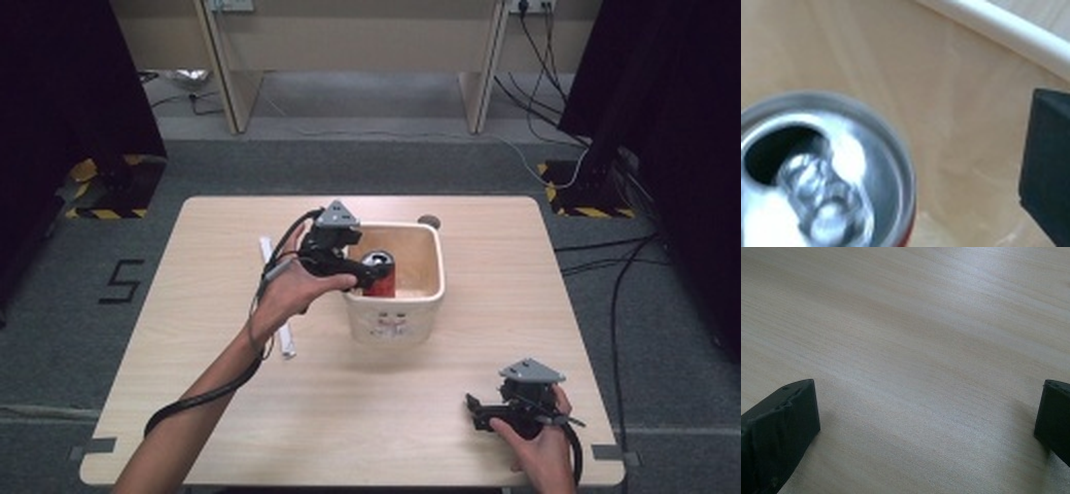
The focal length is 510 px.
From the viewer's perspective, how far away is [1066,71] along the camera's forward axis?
18.8 cm

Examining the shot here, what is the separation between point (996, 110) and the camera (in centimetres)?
21.9

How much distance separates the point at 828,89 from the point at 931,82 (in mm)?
57

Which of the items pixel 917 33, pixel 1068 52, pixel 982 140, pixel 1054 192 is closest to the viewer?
pixel 1054 192

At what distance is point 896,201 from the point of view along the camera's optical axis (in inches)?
5.16

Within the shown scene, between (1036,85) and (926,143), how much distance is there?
70 millimetres

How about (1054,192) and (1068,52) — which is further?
(1068,52)

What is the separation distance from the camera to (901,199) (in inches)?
5.19

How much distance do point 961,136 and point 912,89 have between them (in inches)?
1.19

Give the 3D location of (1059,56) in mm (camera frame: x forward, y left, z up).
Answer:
(187, -51, 23)

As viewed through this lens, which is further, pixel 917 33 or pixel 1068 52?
pixel 917 33

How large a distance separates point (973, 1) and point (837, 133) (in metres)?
0.084

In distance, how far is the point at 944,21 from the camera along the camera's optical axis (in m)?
0.201

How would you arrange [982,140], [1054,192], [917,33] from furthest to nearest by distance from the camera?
[982,140]
[917,33]
[1054,192]

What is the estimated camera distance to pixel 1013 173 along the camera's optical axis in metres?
0.235

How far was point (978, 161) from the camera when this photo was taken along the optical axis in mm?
243

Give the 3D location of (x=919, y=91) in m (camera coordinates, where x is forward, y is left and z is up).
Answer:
(0.234, -0.005, 0.014)

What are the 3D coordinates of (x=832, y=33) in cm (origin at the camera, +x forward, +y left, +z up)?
(23.4, 3.4, 4.2)

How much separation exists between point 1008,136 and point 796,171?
11.7 centimetres

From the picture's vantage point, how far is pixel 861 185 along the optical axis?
0.132m

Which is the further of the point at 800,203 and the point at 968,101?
the point at 968,101

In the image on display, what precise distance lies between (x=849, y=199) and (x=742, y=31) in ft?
0.394

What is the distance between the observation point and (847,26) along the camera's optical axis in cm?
22.7
